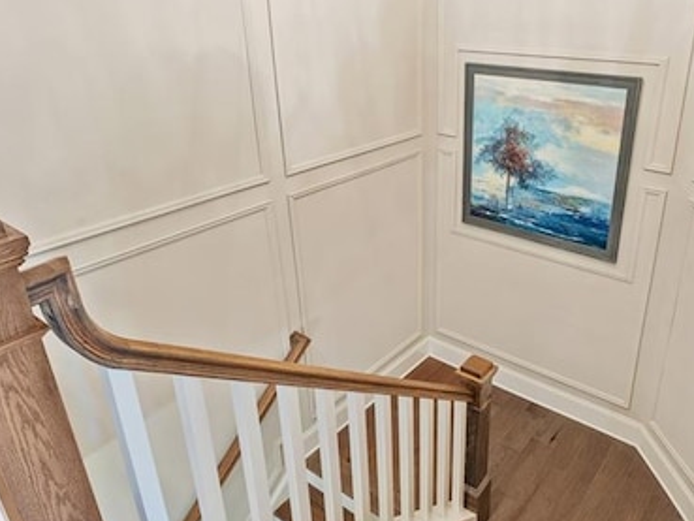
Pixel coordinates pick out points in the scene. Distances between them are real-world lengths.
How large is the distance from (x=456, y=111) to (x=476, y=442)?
1.82 metres

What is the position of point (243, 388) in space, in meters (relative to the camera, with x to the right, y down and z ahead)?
(-0.22, 0.28, 1.31)

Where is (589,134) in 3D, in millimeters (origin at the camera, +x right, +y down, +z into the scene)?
(1241, -642, 2539)

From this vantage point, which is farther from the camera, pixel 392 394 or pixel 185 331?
pixel 185 331

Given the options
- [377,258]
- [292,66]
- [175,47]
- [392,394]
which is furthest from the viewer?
[377,258]

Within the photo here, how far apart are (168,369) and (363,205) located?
83.8 inches

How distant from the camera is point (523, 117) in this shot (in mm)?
2758

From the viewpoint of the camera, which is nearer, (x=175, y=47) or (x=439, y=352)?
(x=175, y=47)

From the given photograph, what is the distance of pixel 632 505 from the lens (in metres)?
2.73

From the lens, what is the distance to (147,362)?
1105mm

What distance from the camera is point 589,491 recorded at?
2848 mm

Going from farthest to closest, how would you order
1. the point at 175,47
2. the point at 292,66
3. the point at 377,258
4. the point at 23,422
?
the point at 377,258 > the point at 292,66 > the point at 175,47 > the point at 23,422

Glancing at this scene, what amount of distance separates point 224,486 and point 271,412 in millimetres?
387

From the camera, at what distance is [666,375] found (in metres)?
2.64

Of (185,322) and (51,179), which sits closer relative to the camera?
(51,179)

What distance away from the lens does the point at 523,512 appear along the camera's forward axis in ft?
9.26

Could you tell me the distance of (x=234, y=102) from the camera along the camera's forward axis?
2.39m

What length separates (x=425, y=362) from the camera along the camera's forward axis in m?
3.93

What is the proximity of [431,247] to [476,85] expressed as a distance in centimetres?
117

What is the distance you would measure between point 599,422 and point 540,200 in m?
1.43

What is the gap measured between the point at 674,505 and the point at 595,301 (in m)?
1.11

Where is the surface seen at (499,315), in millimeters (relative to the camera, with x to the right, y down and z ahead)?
(1010, 357, 3444)

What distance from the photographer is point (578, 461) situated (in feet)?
9.91
